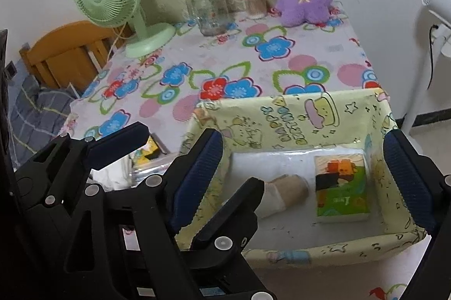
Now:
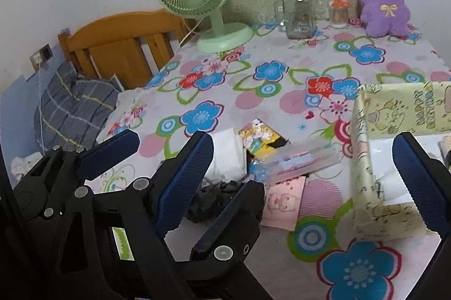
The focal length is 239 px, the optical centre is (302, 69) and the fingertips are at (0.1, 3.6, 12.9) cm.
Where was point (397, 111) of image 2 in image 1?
[250, 128]
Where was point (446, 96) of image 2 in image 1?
[309, 111]
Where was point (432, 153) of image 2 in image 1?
[300, 174]
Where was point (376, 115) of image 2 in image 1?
[229, 131]
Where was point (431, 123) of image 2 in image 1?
[300, 139]
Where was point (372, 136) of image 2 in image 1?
[237, 150]
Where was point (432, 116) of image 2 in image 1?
[298, 132]
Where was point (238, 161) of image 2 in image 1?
[122, 172]
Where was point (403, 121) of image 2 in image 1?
[262, 137]
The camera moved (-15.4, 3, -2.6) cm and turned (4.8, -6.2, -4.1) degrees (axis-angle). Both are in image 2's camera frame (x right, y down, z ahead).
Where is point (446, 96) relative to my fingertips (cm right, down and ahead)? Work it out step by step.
In image 1: (309, 111)
Lens distortion: too large to triangulate
Depth: about 26.0 cm
Right of the camera: about 18.3 cm
Down from the camera: about 3.5 cm
Offset = (right, down, depth) - fingertips = (18.3, 3.5, 26.0) - (0.1, 3.6, 12.9) = (18.2, -0.1, 13.1) cm
If I closed now, would that point be between the fingertips? no
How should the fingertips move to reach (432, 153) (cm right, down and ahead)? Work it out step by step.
In image 1: (300, 174)
Lens distortion: too large to triangulate
Depth: about 27.3 cm
Right of the camera: about 17.6 cm
Down from the camera: about 11.4 cm
Offset = (right, down, depth) - fingertips = (17.6, 11.4, 27.3) - (0.1, 3.6, 12.9) = (17.5, 7.8, 14.4) cm
If I closed now, would that point be between the fingertips? no
